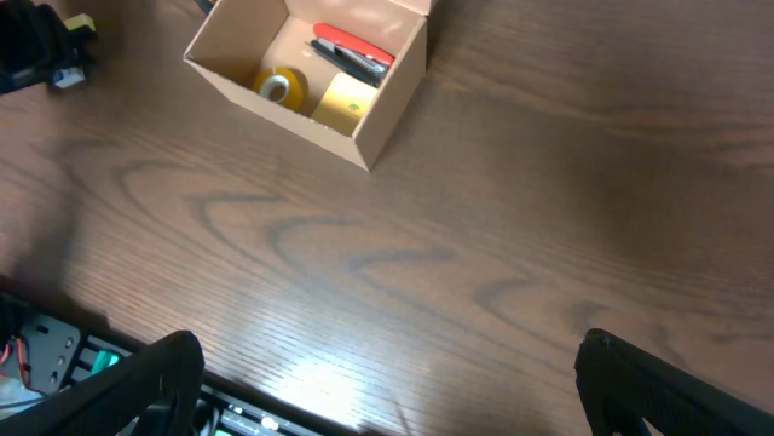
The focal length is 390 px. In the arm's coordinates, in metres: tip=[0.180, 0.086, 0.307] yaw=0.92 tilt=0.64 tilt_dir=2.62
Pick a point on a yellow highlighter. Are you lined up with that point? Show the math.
Yellow highlighter: pixel (345, 103)
Where the gripper would land, going straight down: (414, 311)
Error right in the picture ≈ -0.074 m
Error up in the picture ≈ 0.225 m
Picture right, in the arm's axes = (cos(yaw), sin(yaw)) = (cos(0.92), sin(0.92)) = (0.606, 0.796)
Picture up, in the arm's axes = (-sin(yaw), cos(yaw)) = (-0.796, 0.606)
Move = error right × picture right + error up × picture up = -0.074 × (0.606, 0.796) + 0.225 × (-0.796, 0.606) = (-0.224, 0.077) m
Goal = tip + move = (0.180, 0.086) + (-0.224, 0.077) = (-0.044, 0.163) m
Length of the move = √((-0.224)² + 0.077²) = 0.237 m
Lined up (within 0.02 m)? 0.237 ≥ 0.02, so no
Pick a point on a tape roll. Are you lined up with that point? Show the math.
Tape roll: pixel (278, 86)
Where the gripper would land, going straight down: (414, 311)
Error right in the picture ≈ -0.155 m
Error up in the picture ≈ 0.254 m
Picture right, in the arm's axes = (cos(yaw), sin(yaw)) = (cos(0.92), sin(0.92)) = (0.606, 0.796)
Picture up, in the arm's axes = (-sin(yaw), cos(yaw)) = (-0.796, 0.606)
Move = error right × picture right + error up × picture up = -0.155 × (0.606, 0.796) + 0.254 × (-0.796, 0.606) = (-0.296, 0.031) m
Goal = tip + move = (0.180, 0.086) + (-0.296, 0.031) = (-0.116, 0.117) m
Length of the move = √((-0.296)² + 0.031²) = 0.298 m
Lined up (within 0.02 m)? 0.298 ≥ 0.02, so no
